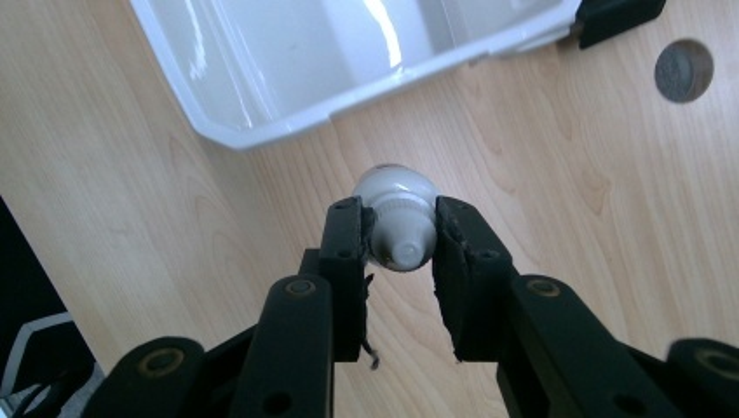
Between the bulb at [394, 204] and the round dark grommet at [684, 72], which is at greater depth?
the round dark grommet
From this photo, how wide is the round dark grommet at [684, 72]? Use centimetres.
approximately 4.8 cm
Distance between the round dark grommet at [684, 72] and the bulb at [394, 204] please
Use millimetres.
approximately 329 mm
